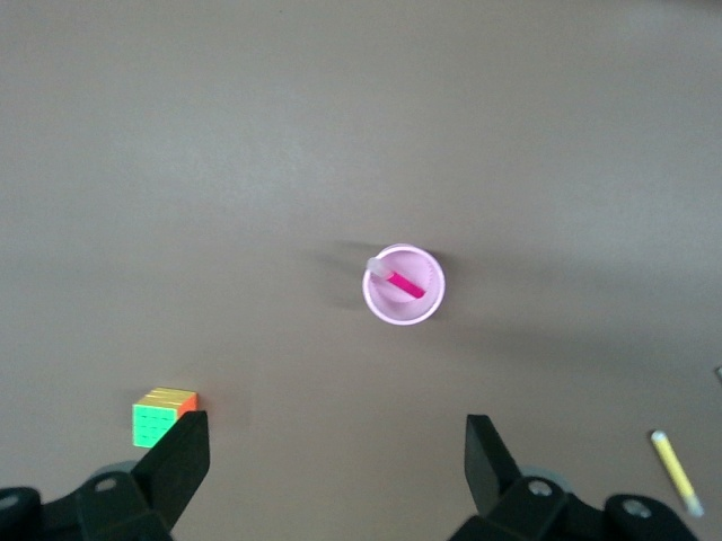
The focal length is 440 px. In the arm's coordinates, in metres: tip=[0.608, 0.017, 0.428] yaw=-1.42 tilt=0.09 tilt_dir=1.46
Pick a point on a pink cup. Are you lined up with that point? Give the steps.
Pink cup: pixel (395, 307)
Going straight down, the gripper lands at: (381, 309)
Offset right in the picture ~ 0.015 m
Offset up in the picture ~ -0.004 m
Picture right, in the arm's axes = (cos(yaw), sin(yaw)) = (cos(-1.42), sin(-1.42)) = (0.150, -0.989)
Picture up, in the arm's axes = (-sin(yaw), cos(yaw)) = (0.989, 0.150)
Move = offset right * picture right + offset up * picture up = 0.015 * (0.150, -0.989) + (-0.004) * (0.989, 0.150) = (-0.002, -0.015) m
Target = tip + move = (0.608, 0.017) + (-0.002, -0.015) = (0.606, 0.002) m
Distance to move = sqrt((-0.002)**2 + (-0.015)**2) = 0.015 m
Lined up (within 0.02 m)? 0.015 < 0.02, so yes
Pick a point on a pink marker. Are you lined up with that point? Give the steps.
Pink marker: pixel (377, 267)
Going straight down, the gripper lands at: (381, 309)
Offset right in the picture ~ -0.004 m
Offset up in the picture ~ 0.050 m
Picture right, in the arm's axes = (cos(yaw), sin(yaw)) = (cos(-1.42), sin(-1.42)) = (0.150, -0.989)
Picture up, in the arm's axes = (-sin(yaw), cos(yaw)) = (0.989, 0.150)
Move = offset right * picture right + offset up * picture up = -0.004 * (0.150, -0.989) + 0.050 * (0.989, 0.150) = (0.049, 0.011) m
Target = tip + move = (0.608, 0.017) + (0.049, 0.011) = (0.657, 0.028) m
Distance to move = sqrt(0.049**2 + 0.011**2) = 0.050 m
Lined up (within 0.02 m)? 0.050 >= 0.02, so no
